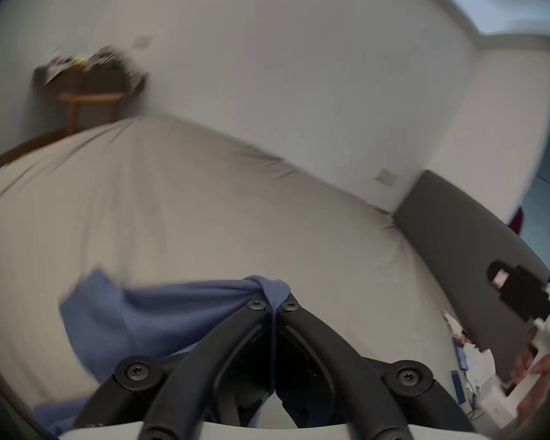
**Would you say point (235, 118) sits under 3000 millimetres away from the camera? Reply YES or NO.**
YES

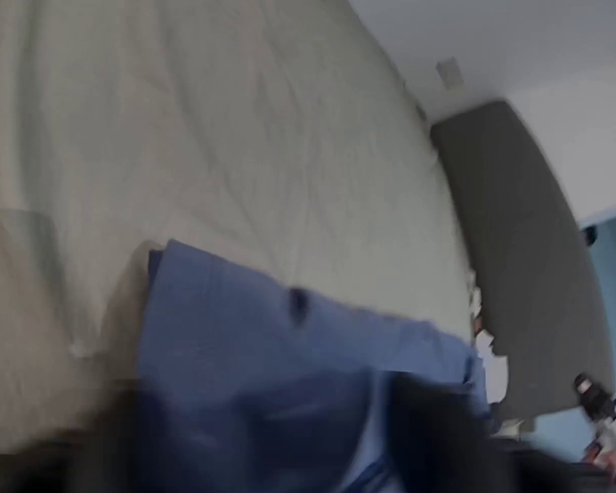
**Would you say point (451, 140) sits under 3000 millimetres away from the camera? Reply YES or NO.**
YES

